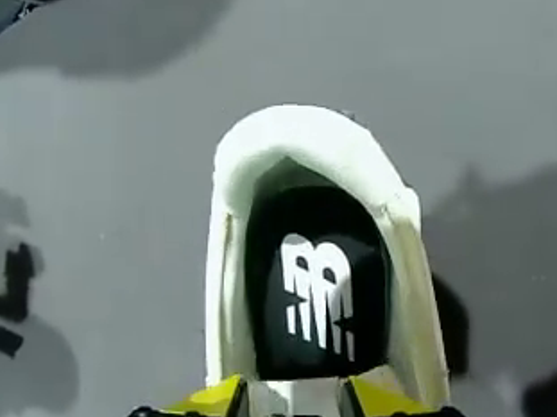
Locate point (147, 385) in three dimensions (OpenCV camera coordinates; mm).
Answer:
(-86, 110, 212)

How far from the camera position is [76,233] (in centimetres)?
23.9

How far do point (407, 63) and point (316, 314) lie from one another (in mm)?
157

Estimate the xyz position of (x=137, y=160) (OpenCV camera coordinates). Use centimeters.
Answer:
(-9.3, -3.3, 23.6)

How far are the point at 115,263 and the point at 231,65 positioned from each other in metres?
0.147

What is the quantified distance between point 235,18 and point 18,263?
24.5 cm

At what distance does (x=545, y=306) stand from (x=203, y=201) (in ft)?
0.695

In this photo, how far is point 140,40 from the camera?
0.254m

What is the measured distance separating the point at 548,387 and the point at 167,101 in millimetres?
302

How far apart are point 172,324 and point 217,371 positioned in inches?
4.25

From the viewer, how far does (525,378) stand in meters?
0.169

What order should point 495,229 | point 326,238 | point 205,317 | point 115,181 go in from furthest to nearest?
point 115,181, point 205,317, point 495,229, point 326,238

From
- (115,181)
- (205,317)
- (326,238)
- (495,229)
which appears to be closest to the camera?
(326,238)

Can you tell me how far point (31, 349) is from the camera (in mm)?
235

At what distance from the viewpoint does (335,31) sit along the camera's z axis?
8.80 inches

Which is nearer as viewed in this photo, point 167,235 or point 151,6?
point 167,235

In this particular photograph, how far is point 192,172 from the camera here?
0.226 m

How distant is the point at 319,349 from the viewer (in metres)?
0.161

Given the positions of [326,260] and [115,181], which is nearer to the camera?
[326,260]

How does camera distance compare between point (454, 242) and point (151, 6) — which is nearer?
point (454, 242)

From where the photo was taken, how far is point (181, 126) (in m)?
0.233

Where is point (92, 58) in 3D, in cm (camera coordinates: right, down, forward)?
(-15.1, -12.2, 26.2)

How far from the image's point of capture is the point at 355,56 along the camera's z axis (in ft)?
0.716
